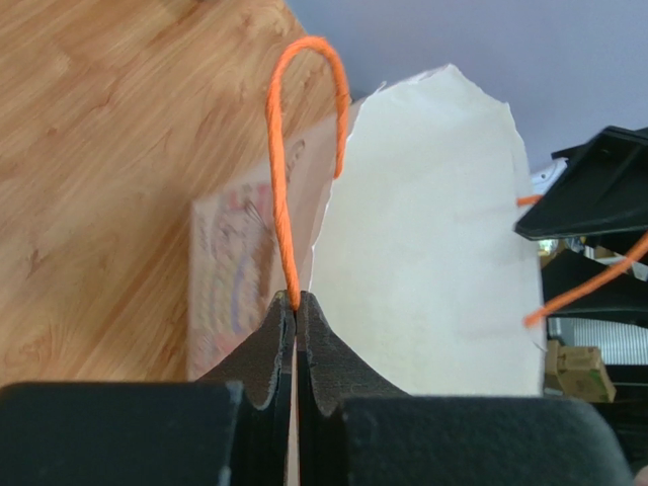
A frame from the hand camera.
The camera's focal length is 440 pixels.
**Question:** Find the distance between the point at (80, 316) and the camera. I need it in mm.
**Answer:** 349 millimetres

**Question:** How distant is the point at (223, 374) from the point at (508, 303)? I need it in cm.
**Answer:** 21.8 centimetres

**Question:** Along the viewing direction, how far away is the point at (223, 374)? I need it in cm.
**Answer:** 8.0 centimetres

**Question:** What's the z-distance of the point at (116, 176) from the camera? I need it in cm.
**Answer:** 39.4 centimetres

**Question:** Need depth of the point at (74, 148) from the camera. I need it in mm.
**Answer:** 369 millimetres

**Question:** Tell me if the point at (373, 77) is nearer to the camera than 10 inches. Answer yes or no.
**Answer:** No

